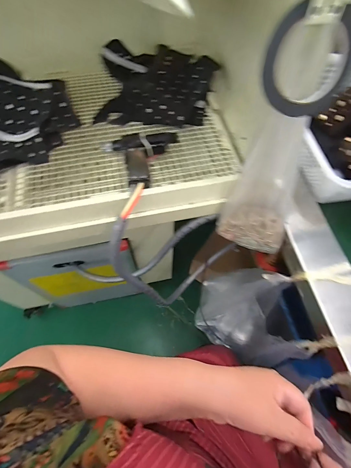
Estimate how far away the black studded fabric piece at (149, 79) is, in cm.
59.3
